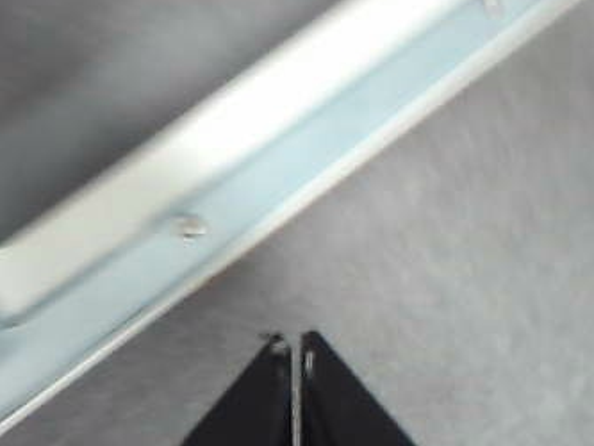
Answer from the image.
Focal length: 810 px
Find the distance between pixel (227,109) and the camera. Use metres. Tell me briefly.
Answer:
The distance between the lens and pixel (227,109) is 0.241 metres.
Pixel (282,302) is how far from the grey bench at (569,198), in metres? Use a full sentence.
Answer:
In the real scene, the grey bench at (569,198) and pixel (282,302) are separated by 0.109 metres, point to point.
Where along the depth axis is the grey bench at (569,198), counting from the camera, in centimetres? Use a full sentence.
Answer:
The grey bench at (569,198) is at a depth of 28.8 centimetres.
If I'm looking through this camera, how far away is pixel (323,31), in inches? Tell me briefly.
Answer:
The z-distance from the camera to pixel (323,31) is 10.0 inches.
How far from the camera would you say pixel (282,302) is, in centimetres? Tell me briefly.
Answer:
Along the camera's viewing axis, pixel (282,302) is 26.7 centimetres out.
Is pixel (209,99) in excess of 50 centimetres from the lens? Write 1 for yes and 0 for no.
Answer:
0
